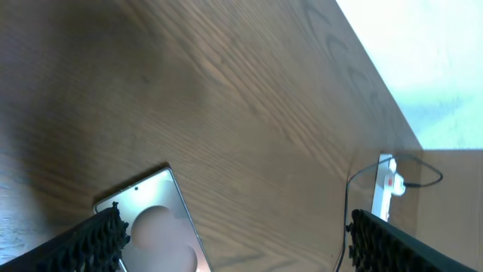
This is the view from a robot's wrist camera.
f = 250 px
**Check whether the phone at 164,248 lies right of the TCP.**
No

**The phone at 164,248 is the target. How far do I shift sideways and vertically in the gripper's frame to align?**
Left: 8.3 centimeters, then down: 14.8 centimeters

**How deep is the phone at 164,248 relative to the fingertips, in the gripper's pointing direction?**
10.8 centimeters

